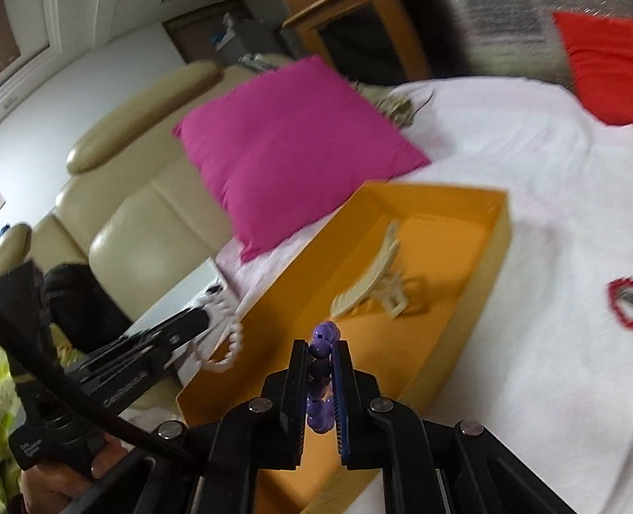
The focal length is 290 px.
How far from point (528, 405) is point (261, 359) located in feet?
0.926

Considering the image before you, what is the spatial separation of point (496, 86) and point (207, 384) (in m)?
0.766

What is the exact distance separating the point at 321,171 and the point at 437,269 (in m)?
0.261

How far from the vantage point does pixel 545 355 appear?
173 millimetres

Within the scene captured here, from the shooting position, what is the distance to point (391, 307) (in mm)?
275

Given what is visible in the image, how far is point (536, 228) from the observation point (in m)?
0.263

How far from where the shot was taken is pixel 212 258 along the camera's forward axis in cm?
54.9

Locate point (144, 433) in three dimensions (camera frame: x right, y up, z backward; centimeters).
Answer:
(-3.7, -3.7, -4.5)

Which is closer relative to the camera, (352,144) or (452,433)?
(452,433)

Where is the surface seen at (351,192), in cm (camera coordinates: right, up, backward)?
(5.9, 11.0, -48.6)

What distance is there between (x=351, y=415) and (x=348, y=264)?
305 mm

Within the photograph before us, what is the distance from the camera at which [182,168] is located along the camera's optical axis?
56.6 centimetres

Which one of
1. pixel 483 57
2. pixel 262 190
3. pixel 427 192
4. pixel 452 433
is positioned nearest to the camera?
pixel 452 433

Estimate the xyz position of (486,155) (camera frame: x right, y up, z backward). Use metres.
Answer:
(0.305, 0.187, -0.440)

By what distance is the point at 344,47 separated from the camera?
32.52 inches

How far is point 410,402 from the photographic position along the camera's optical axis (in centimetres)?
17.1

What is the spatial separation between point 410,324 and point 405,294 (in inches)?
1.46

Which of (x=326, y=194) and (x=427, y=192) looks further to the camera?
(x=326, y=194)

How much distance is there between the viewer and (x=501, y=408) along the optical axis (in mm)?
166

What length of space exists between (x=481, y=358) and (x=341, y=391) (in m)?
0.185

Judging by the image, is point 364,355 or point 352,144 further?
point 352,144

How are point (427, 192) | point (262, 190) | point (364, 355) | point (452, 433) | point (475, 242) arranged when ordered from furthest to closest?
point (262, 190)
point (427, 192)
point (475, 242)
point (364, 355)
point (452, 433)

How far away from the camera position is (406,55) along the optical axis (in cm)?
71.4
